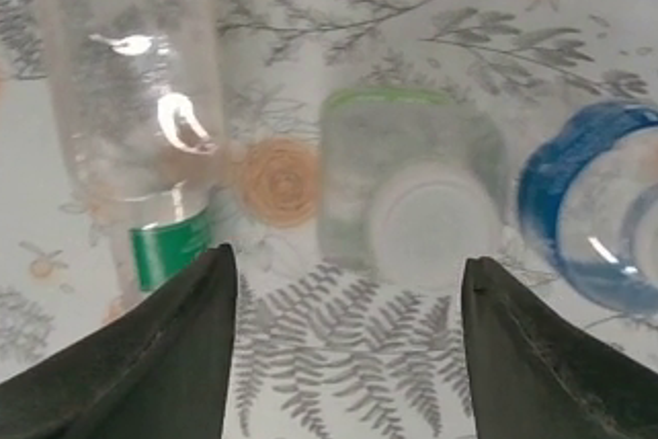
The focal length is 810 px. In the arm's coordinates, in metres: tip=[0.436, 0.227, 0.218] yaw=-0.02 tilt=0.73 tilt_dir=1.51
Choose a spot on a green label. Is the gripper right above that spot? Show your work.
Green label: pixel (165, 251)
Spot straight below the gripper: (343, 185)
Offset right in the image ~ -0.068 m
Offset up in the image ~ -0.035 m
Image right, in the arm's axes = (cos(yaw), sin(yaw)) = (cos(-0.02), sin(-0.02)) = (1.000, -0.020)
Image up, in the arm's axes = (-sin(yaw), cos(yaw)) = (0.020, 1.000)
Move = offset right * image right + offset up * image up = -0.068 * (1.000, -0.020) + (-0.035) * (0.020, 1.000) = (-0.069, -0.034) m
New position = tip + move = (0.436, 0.227) + (-0.069, -0.034) = (0.367, 0.193) m
Length of the move = sqrt((-0.069)**2 + (-0.034)**2) = 0.077 m
Lined up (within 0.02 m)? 0.077 >= 0.02, so no
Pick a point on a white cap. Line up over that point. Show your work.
White cap: pixel (433, 216)
Spot straight below the gripper: (343, 185)
Offset right in the image ~ 0.022 m
Offset up in the image ~ 0.001 m
Image right, in the arm's axes = (cos(yaw), sin(yaw)) = (cos(-0.02), sin(-0.02)) = (1.000, -0.020)
Image up, in the arm's axes = (-sin(yaw), cos(yaw)) = (0.020, 1.000)
Move = offset right * image right + offset up * image up = 0.022 * (1.000, -0.020) + 0.001 * (0.020, 1.000) = (0.022, 0.001) m
New position = tip + move = (0.436, 0.227) + (0.022, 0.001) = (0.458, 0.228) m
Length of the move = sqrt(0.022**2 + 0.001**2) = 0.022 m
Lined up before the move (within 0.02 m)? 0.022 >= 0.02, so no
